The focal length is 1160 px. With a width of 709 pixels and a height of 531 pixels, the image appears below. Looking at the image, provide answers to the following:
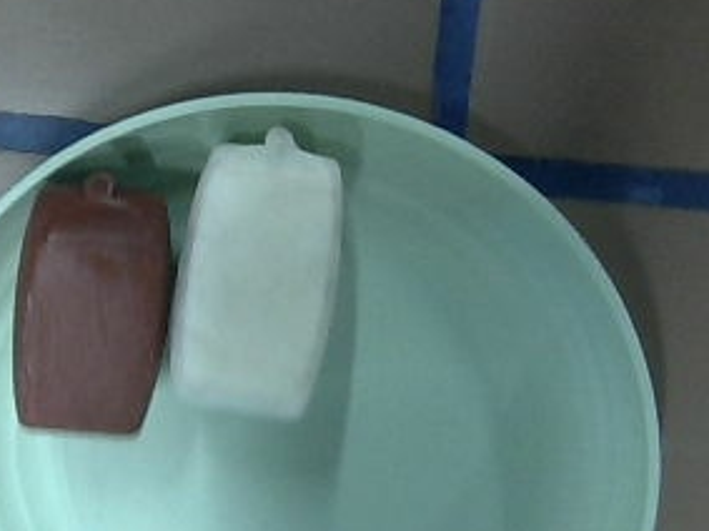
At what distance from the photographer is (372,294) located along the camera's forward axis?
12.26 inches

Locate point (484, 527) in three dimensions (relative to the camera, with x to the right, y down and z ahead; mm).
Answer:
(36, 73, 326)

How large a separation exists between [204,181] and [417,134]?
0.169ft

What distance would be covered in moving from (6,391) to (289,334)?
0.087 meters

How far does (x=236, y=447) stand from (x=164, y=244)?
74 millimetres

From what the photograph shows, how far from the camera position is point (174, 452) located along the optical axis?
0.317 metres

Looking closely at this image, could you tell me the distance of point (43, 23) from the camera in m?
0.296

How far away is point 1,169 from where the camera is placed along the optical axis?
303 mm

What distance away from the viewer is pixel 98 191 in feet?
0.882

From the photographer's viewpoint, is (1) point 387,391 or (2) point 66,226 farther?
(1) point 387,391

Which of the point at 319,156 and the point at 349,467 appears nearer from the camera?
the point at 319,156

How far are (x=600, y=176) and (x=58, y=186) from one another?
0.458ft

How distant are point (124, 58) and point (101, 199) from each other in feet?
0.161

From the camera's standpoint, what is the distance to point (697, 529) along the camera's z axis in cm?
33.6

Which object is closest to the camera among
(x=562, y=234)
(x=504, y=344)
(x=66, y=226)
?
(x=66, y=226)

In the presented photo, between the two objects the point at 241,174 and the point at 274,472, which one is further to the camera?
the point at 274,472

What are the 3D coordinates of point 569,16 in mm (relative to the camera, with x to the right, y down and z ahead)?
(53, -62, 305)

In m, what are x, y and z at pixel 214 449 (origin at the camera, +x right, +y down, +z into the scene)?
(-0.039, 0.051, 0.317)

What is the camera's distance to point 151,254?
0.268 m

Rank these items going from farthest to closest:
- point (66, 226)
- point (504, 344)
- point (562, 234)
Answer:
point (504, 344), point (562, 234), point (66, 226)

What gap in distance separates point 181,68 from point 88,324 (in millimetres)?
75

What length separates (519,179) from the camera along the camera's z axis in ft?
0.931

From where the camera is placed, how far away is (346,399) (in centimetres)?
31.7
